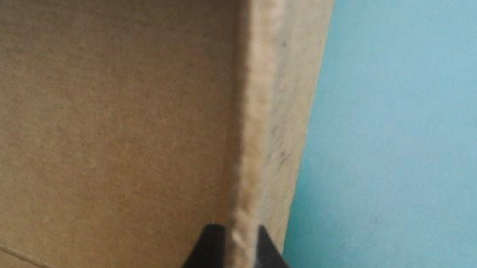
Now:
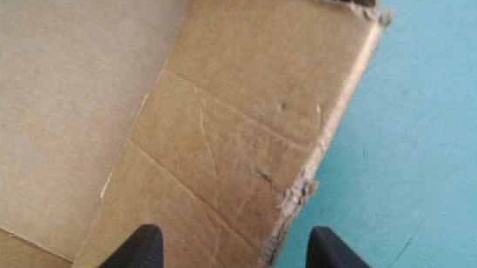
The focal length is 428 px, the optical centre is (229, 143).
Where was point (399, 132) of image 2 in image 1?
out of view
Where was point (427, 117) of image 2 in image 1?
[425, 266]
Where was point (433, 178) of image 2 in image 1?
out of view
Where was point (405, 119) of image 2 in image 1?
[409, 266]
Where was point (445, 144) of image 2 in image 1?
out of view
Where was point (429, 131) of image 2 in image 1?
out of view
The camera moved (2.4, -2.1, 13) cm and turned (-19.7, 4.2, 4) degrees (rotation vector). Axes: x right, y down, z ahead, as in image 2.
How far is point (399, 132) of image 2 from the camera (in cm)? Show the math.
Same point in image 1: out of view, so can't triangulate
Depth by eye: about 23.2 cm
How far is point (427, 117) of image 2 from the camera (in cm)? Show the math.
Same point in image 1: (425, 266)
Lens distortion: small
Without the rotation = (425, 266) rotated by (19.7, -4.2, -4) degrees = (385, 102)
Shift in x = 385 - 427 = -42 px
Pixels from centre = 385 - 229 = 156 px
Depth = (focal length * move right - pixels from centre * move ahead) / shift = (428 * 2.4 - 156 * 13) / (-42) = (1027.2 - 2028) / (-42) = -1000.8 / (-42) = 23.8 cm
